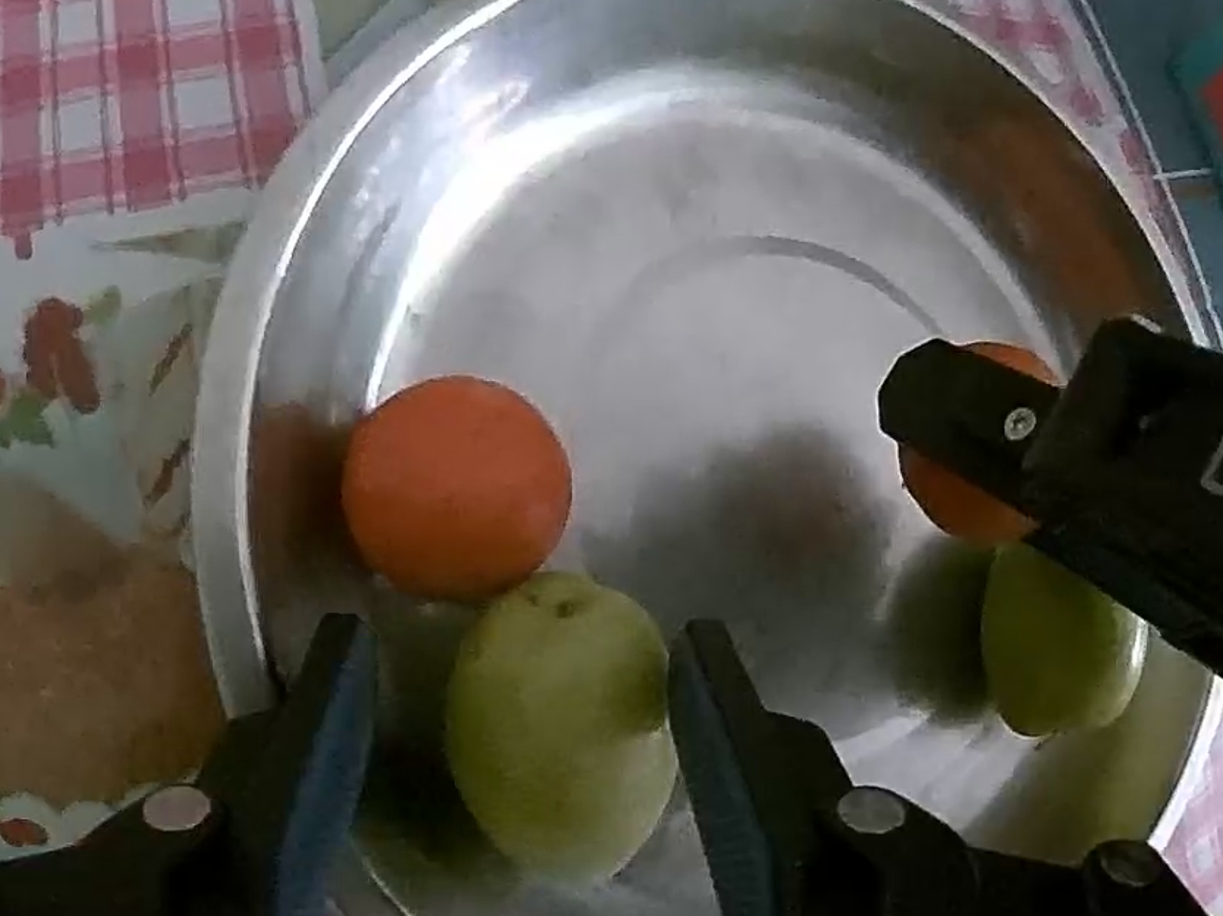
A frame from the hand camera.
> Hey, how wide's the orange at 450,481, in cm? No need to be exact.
4 centimetres
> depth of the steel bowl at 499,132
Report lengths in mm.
171 millimetres
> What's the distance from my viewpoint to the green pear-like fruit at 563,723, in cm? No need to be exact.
12 centimetres
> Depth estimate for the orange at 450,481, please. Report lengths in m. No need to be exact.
0.14 metres
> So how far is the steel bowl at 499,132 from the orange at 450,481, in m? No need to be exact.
0.07 metres
